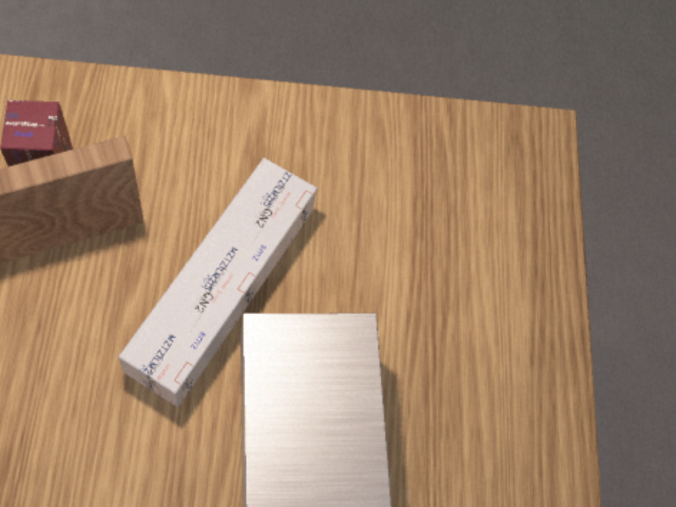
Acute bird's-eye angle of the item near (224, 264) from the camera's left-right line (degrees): 60 deg
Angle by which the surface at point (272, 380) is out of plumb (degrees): 90 deg
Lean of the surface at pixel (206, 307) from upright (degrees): 90 deg
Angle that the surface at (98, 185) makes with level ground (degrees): 90 deg
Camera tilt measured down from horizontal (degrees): 65 deg
